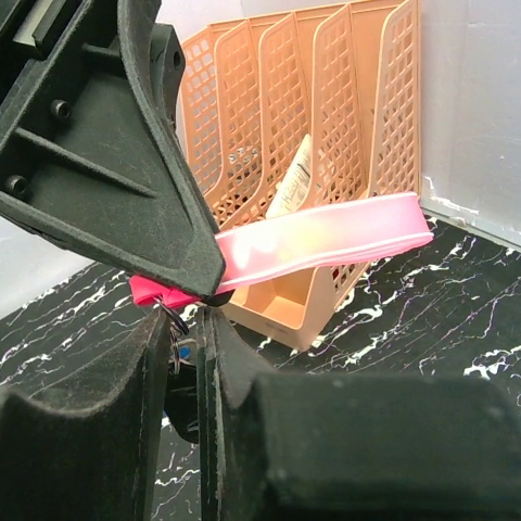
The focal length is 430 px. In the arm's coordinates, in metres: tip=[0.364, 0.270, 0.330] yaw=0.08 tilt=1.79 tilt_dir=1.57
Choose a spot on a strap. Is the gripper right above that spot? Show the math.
Strap: at (372, 228)
Spot straight below the gripper: (182, 312)
Offset right in the image: about 0.068 m
Offset up in the image: about 0.004 m
Image right, in the arm's axes = (cos(yaw), sin(yaw)) = (cos(0.08), sin(0.08)) = (0.997, 0.080)
Image up, in the arm's axes = (-sin(yaw), cos(yaw)) = (-0.080, 0.997)
Move = offset right * image right + offset up * image up = 0.068 * (0.997, 0.080) + 0.004 * (-0.080, 0.997) = (0.067, 0.009) m
Goal = tip + move = (0.364, 0.270) + (0.067, 0.009) = (0.431, 0.279) m
Distance to move = sqrt(0.067^2 + 0.009^2) = 0.068 m
Lined up (within 0.02 m)? 0.068 >= 0.02, so no
